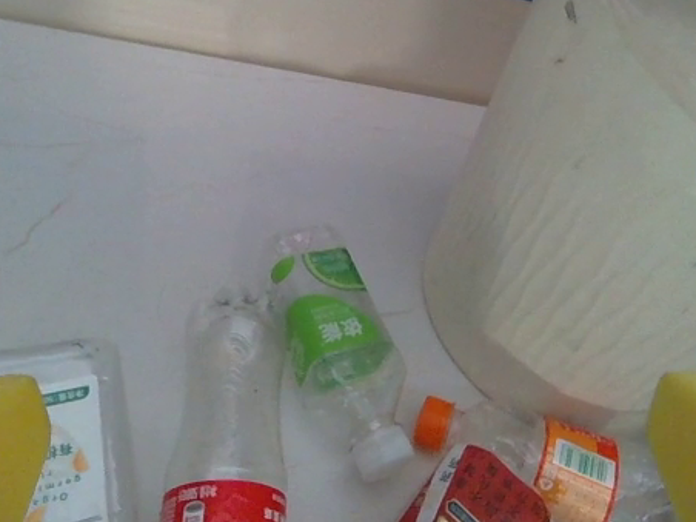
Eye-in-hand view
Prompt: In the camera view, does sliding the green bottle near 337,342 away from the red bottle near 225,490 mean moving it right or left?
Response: right

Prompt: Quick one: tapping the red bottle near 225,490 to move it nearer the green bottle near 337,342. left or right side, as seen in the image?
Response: left

